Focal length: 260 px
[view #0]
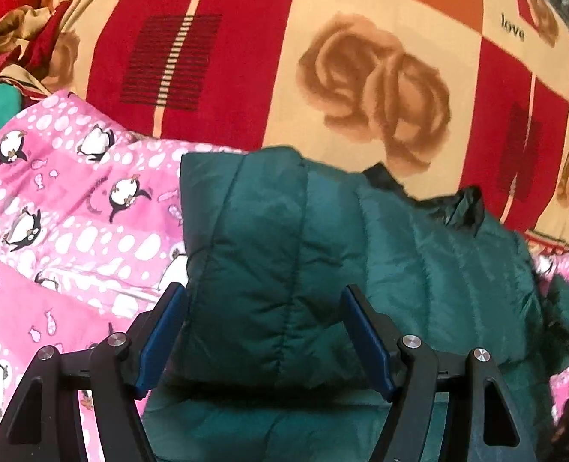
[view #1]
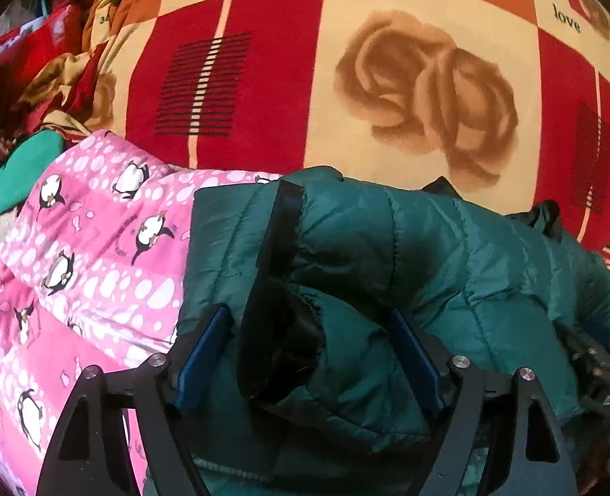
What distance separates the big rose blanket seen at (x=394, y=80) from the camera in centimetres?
19.6 cm
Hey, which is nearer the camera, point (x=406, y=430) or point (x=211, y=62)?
Point (x=406, y=430)
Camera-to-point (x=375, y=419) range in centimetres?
7.6 cm
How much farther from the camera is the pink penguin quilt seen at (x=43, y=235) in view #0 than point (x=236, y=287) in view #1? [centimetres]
5.4 cm
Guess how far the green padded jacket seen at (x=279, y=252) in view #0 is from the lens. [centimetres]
15.6 cm
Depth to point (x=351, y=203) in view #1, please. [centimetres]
10.7 cm
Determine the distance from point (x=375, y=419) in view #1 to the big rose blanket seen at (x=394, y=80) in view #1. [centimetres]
26.0 cm
